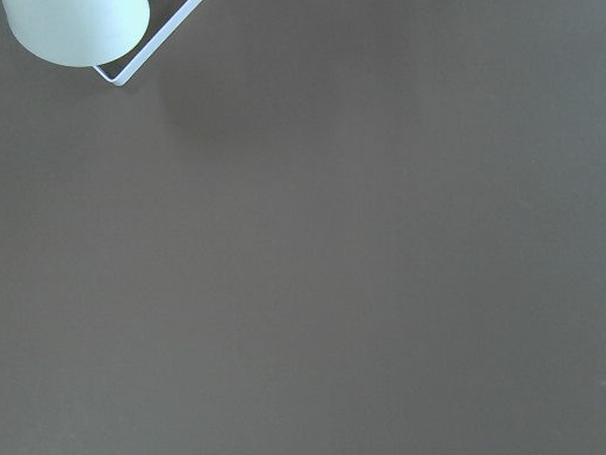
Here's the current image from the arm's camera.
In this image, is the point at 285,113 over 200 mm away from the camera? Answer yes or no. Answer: yes
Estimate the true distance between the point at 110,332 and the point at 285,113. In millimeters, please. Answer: 204
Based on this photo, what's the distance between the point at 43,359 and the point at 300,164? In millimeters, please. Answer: 238
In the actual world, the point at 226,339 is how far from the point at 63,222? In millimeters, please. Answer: 148
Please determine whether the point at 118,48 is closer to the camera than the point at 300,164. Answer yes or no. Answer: yes
